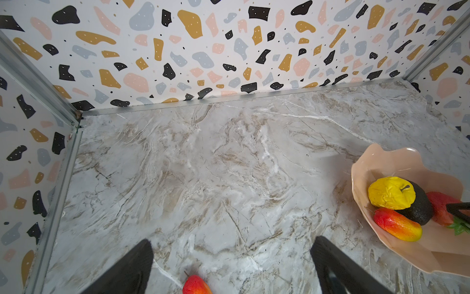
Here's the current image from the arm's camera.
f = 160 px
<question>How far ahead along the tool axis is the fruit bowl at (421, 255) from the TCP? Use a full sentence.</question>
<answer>The remaining forward travel before the fingers are even with the fruit bowl at (421, 255) is 12.9 centimetres.</answer>
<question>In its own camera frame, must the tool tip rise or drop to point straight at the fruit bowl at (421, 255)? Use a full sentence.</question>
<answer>In image space, the end effector points at the fruit bowl at (421, 255) after moving down.</answer>
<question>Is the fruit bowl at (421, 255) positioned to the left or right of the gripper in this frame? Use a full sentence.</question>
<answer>Relative to my fingers, the fruit bowl at (421, 255) is on my right.</answer>
